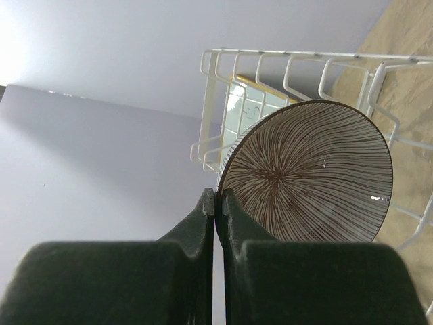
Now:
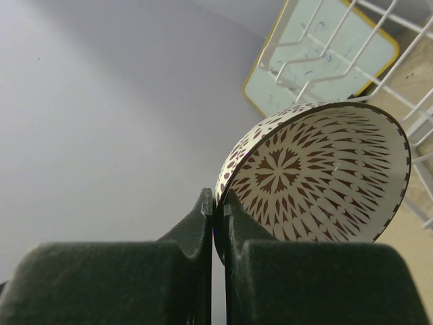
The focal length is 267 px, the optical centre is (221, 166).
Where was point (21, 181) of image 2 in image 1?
hidden
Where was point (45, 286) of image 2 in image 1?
on the gripper
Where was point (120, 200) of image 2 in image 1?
hidden
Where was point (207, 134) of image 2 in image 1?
hidden
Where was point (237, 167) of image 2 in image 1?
moved
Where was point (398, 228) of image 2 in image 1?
hidden
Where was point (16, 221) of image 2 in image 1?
out of view
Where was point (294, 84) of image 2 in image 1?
hidden
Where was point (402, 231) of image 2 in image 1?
hidden
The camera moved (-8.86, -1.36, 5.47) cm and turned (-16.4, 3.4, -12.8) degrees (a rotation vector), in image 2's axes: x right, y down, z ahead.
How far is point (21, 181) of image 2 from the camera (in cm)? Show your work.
Match in image 1: hidden, so can't triangulate
Estimated depth ≈ 66.8 cm
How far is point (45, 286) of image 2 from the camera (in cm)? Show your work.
Match in image 1: it moves with the camera, so can't triangulate
Estimated depth ≈ 3.1 cm
